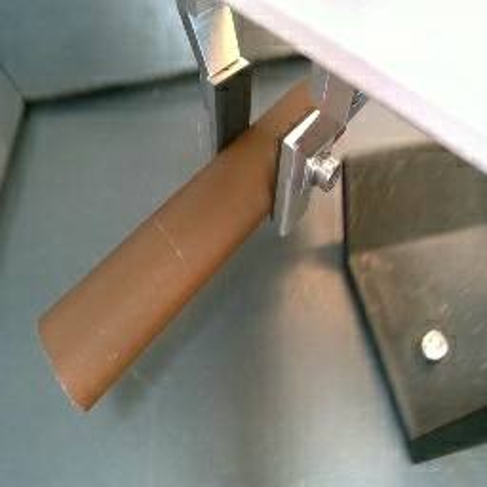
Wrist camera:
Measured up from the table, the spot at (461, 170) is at 2.7 cm.
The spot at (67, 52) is 2.4 cm above the table.
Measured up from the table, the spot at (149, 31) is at 2.7 cm.
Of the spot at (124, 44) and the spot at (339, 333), the spot at (124, 44) is higher.
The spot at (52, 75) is 1.6 cm above the table.
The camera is 14.5 cm above the table.
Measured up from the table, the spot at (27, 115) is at 0.0 cm.
